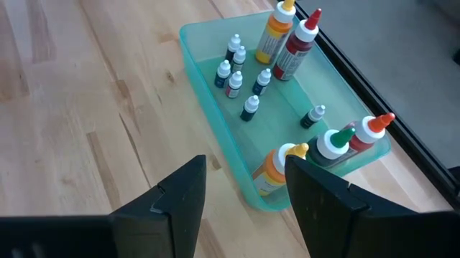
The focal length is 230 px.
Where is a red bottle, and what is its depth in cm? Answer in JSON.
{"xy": [299, 43], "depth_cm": 31.1}
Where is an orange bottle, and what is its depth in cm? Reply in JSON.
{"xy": [278, 26], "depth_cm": 31.9}
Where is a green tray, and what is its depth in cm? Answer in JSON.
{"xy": [318, 87], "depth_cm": 37.7}
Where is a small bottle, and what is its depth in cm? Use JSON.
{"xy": [315, 114], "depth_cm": 31.3}
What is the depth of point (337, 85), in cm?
32.2
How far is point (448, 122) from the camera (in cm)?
169.3
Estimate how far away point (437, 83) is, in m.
1.865
